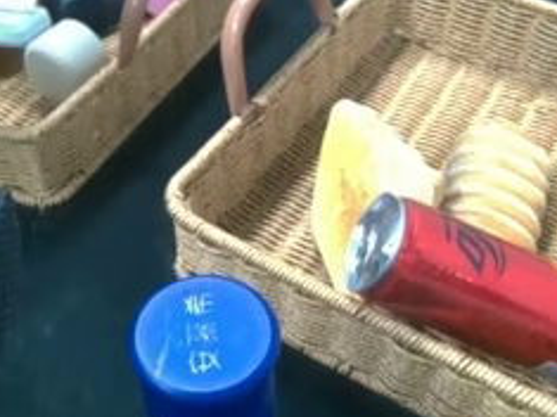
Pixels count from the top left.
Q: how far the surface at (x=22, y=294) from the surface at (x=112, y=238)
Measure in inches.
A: 2.7
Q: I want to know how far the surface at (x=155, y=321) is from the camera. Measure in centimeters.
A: 25.0
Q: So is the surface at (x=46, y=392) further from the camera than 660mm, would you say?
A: no
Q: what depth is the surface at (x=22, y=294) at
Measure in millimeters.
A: 465
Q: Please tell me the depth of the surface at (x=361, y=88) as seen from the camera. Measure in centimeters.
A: 58.8
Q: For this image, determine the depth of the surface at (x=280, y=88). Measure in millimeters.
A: 502
